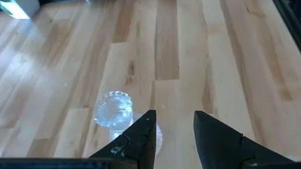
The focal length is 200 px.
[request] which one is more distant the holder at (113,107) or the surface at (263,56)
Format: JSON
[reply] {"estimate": "surface at (263,56)"}
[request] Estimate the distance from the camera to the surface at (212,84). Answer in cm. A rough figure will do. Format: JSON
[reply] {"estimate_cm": 29}
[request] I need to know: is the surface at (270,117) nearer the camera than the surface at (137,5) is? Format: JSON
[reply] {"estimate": true}
